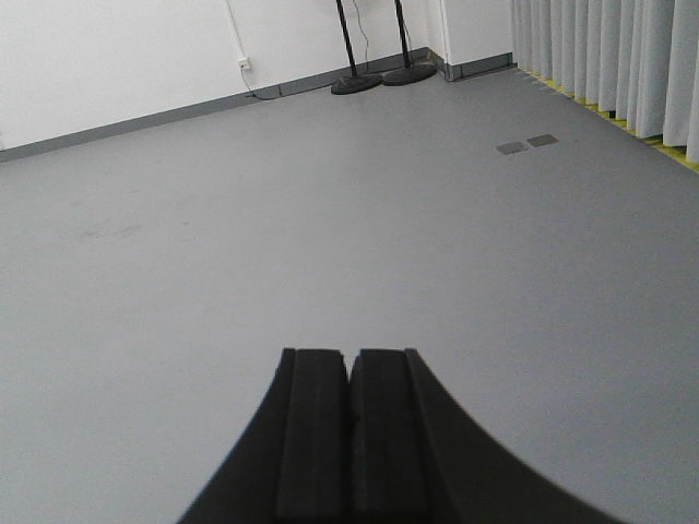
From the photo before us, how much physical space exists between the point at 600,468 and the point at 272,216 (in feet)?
5.37

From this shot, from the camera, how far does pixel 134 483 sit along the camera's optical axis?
4.172 feet

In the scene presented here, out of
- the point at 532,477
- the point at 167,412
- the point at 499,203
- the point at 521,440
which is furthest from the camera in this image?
the point at 499,203

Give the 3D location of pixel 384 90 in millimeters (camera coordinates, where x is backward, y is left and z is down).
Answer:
(-3671, -218, -1044)

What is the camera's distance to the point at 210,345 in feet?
5.47

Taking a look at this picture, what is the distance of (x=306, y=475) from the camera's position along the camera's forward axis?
0.11 meters

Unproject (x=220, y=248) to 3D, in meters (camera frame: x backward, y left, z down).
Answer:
(-2.209, 0.540, 0.016)

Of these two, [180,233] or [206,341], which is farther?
[180,233]

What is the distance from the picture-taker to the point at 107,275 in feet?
7.28

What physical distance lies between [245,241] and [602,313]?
1.36m

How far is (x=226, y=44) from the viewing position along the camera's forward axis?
3955 mm

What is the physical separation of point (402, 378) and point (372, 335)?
1425mm

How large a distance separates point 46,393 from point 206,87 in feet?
9.64

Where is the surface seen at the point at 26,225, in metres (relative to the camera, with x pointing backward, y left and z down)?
(-2.945, 1.758, -0.102)

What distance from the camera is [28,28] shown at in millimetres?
3792

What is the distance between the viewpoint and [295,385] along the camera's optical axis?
5.14 inches

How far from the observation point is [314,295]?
5.827 feet

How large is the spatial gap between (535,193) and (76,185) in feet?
8.94

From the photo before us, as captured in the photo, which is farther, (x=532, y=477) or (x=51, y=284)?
(x=51, y=284)

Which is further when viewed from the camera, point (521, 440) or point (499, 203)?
point (499, 203)

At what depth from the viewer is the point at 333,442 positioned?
0.12 metres

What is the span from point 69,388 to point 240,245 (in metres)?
0.81

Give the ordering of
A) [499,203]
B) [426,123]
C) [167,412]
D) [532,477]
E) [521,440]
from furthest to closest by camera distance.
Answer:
[426,123], [499,203], [167,412], [521,440], [532,477]
